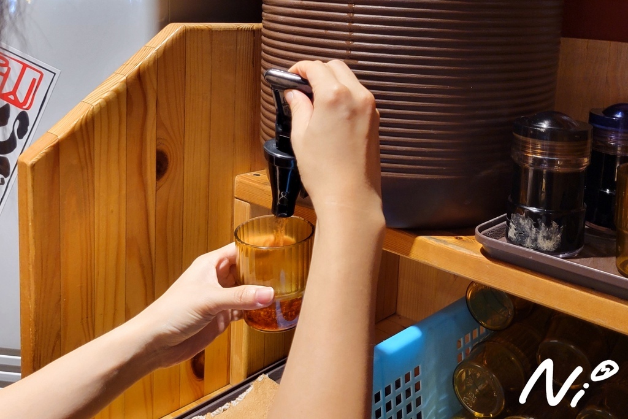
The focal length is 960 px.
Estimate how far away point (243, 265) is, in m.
0.825
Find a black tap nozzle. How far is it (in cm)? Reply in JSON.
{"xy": [284, 144], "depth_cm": 79.2}
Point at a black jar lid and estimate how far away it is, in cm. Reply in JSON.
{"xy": [552, 127], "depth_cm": 78.5}
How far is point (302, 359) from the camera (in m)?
0.679
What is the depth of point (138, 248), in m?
0.997
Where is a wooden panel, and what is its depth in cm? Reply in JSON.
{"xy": [196, 178], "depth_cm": 102.6}
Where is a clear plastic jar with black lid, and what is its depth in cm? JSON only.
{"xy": [549, 183], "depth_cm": 78.8}
